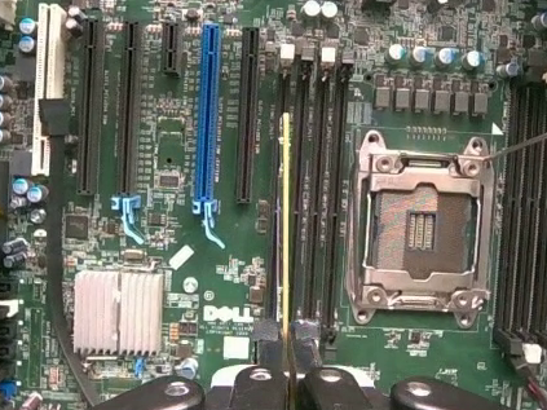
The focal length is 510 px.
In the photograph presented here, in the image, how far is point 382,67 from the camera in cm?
26.8

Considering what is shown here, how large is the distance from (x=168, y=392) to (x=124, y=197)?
17.3 centimetres

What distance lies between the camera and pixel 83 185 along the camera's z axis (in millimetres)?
258

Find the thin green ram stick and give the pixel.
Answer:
(286,239)

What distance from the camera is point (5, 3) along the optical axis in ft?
0.795

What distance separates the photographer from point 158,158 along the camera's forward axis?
267 millimetres

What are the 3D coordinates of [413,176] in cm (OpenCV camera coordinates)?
(7.3, -1.5, 26.8)

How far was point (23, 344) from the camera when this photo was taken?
0.891 ft

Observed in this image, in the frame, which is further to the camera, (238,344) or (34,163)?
(238,344)

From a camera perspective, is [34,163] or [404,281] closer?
[34,163]

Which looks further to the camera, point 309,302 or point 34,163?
point 309,302

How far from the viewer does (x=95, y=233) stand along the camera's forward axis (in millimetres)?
268

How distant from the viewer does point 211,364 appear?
0.909ft

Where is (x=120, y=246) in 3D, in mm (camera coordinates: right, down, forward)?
(-81, 22, 269)

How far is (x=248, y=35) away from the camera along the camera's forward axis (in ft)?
0.839

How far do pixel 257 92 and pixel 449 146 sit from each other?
106 mm

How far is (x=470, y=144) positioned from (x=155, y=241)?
17.5cm

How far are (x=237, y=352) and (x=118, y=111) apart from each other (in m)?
0.142

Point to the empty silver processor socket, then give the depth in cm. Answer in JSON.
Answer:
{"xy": [418, 225], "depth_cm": 27.4}
